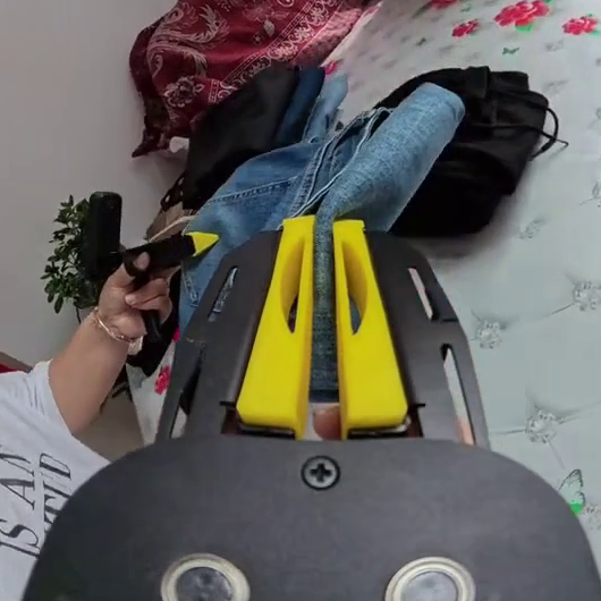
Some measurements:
the surface at <199, 70> camera range (inches):
36.2
the surface at <151, 214> camera range (inches):
54.6
the surface at <358, 388> camera range (inches):
2.8
the surface at <485, 348> camera range (inches):
12.9
the surface at <553, 208> camera range (inches):
12.1
the surface at <132, 220> camera range (inches):
53.2
